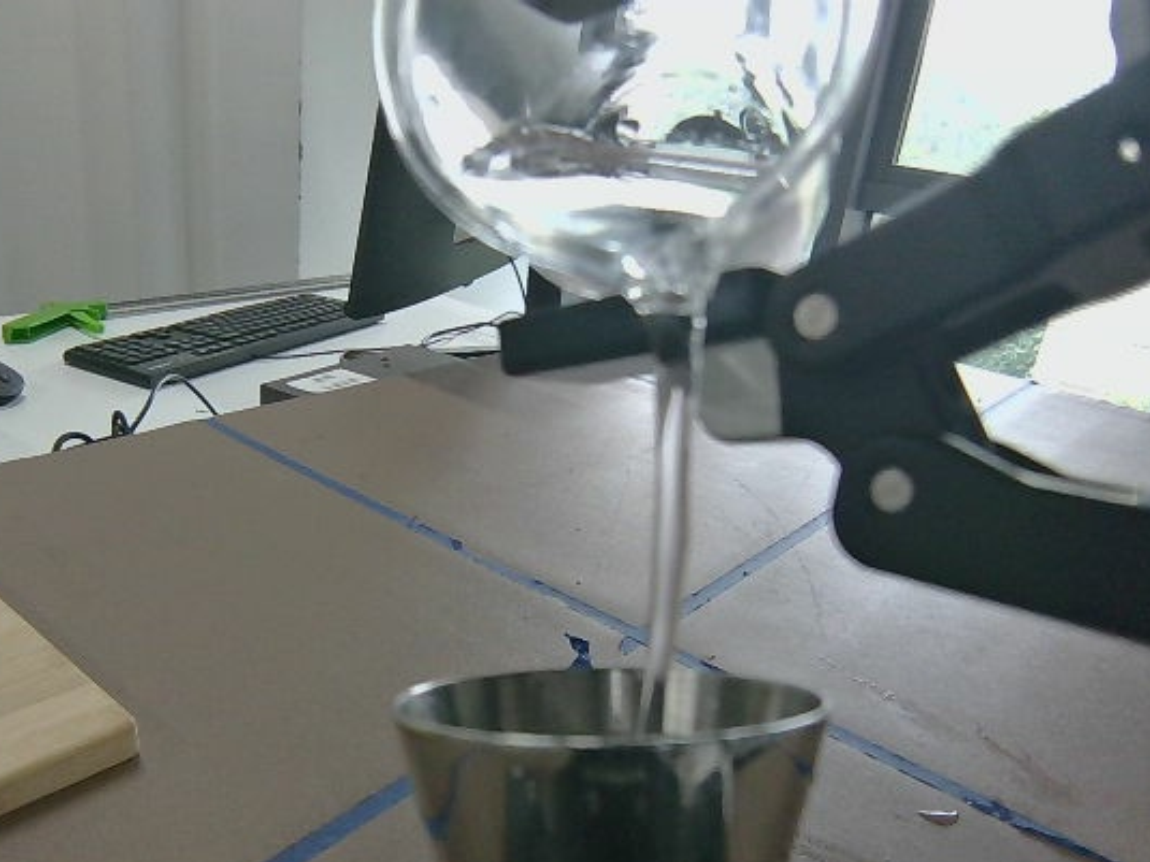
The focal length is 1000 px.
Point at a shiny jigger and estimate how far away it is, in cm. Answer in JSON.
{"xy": [615, 858], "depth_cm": 10.9}
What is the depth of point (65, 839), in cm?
36.0
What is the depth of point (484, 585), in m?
0.56
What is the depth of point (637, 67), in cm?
10.9
